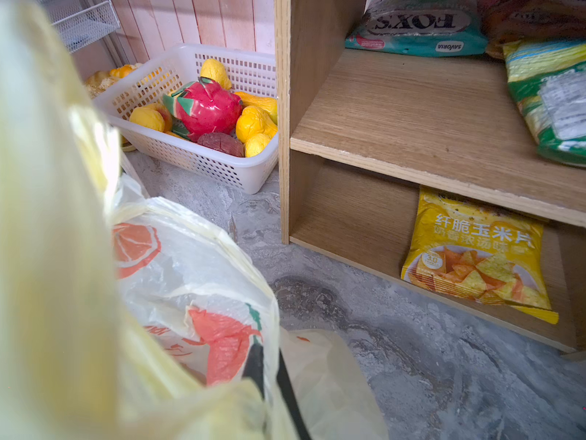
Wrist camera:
The scene depth at point (366, 281) is 33 cm.
From where the picture was taken, point (505, 18) is about 28 cm away.
Of point (336, 218) and point (258, 77), the shallower in depth is point (336, 218).
As the crow flies, point (258, 77) to point (310, 74) is 32 cm.
